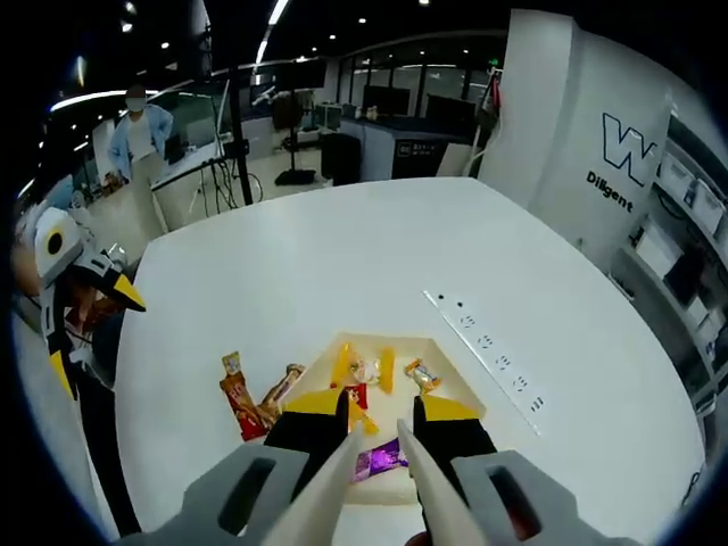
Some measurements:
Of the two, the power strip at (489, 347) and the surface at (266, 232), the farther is the surface at (266, 232).
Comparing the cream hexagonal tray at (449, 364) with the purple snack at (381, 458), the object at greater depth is the cream hexagonal tray.
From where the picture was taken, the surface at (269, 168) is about 2911 mm away.
